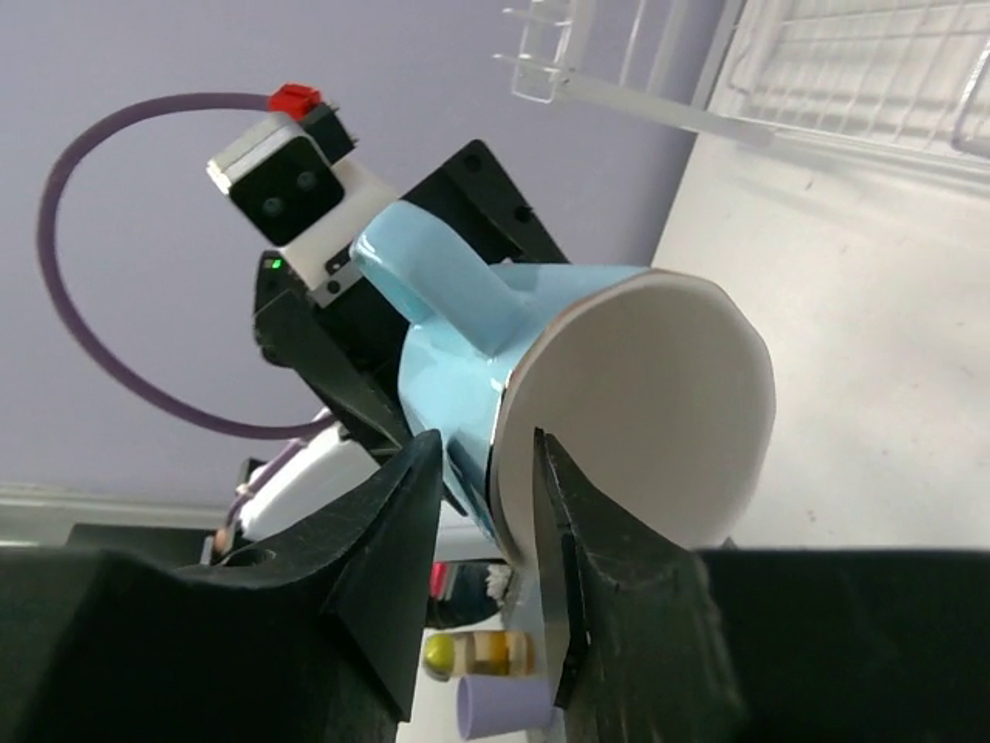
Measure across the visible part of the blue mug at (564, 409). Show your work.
Real size ≈ 10.7 cm
Edge pixels: (401, 366), (760, 461)
Size in the image = sqrt((760 - 401)^2 + (461 - 366)^2) = 371 px
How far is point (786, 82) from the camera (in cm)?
56.8
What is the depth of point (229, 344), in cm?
76.1
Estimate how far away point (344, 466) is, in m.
0.439
